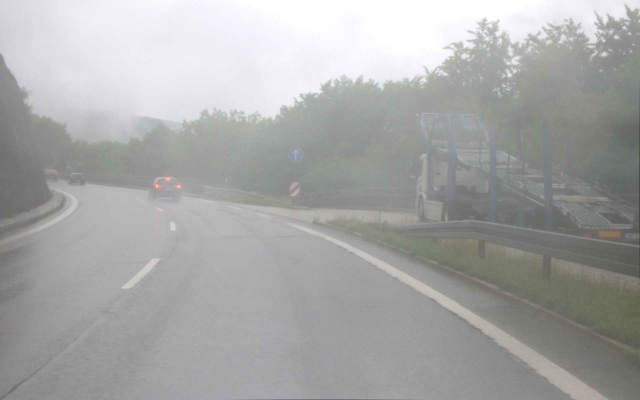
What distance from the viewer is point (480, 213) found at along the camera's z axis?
38.3m

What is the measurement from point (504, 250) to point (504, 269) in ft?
11.0

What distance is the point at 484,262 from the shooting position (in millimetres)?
17986

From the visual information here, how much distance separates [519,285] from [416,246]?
8.37 metres

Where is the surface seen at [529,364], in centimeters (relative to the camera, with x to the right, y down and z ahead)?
(175, 138, 943)

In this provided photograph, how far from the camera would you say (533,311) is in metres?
13.1

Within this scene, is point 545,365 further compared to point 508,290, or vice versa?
point 508,290

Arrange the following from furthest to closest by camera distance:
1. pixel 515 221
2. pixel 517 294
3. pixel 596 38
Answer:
1. pixel 596 38
2. pixel 515 221
3. pixel 517 294

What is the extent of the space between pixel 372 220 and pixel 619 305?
2149cm

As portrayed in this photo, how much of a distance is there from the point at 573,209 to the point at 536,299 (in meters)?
15.1

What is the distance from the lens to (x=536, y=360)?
9.52 metres

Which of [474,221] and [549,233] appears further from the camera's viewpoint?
[474,221]

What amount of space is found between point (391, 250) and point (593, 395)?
16.5 m

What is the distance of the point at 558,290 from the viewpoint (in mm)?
13149

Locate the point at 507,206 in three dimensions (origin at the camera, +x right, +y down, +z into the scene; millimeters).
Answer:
(5562, 307, 33494)

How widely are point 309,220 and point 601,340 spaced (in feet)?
161

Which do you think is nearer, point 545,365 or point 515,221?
point 545,365

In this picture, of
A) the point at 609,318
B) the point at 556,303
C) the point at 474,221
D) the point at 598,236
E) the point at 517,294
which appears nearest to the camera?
the point at 609,318

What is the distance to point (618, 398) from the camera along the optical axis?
26.1 feet

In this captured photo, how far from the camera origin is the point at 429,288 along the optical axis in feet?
52.2

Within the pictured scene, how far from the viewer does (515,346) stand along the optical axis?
34.1 feet

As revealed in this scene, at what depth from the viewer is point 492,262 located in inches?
712

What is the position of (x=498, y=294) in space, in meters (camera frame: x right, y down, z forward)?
(2.38, 1.29, 15.02)
